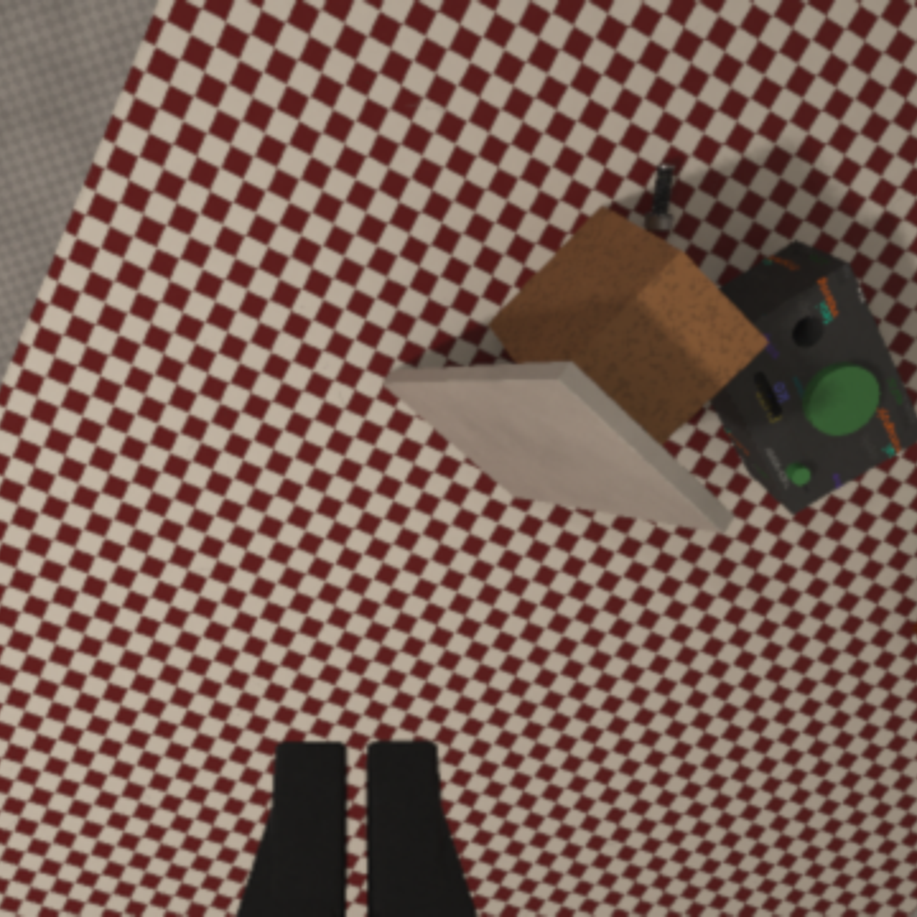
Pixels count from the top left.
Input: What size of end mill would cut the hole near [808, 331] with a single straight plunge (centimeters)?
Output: 1.4 cm
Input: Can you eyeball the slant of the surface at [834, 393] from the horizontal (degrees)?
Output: 1 deg
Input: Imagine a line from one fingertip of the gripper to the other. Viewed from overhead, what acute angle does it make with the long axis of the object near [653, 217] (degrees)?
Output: 89 deg
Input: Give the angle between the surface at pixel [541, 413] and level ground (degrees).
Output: 65 deg
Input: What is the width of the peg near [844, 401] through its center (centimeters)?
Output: 3.1 cm
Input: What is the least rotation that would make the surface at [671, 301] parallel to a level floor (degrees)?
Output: 0 deg
